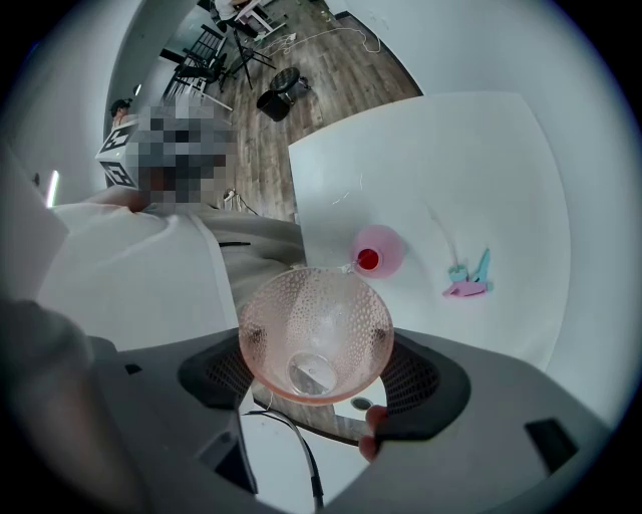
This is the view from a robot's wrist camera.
the spot at pixel [295, 132] minus the spot at pixel [330, 221] depth - 89 cm
the spot at pixel [408, 317] distance to camera - 27 cm
the spot at pixel [413, 327] depth value - 26 cm
the spot at pixel [399, 127] distance to camera - 23 cm
the spot at pixel [307, 254] depth (from camera) - 35 cm
lens-to-spot at pixel [413, 136] distance - 22 cm
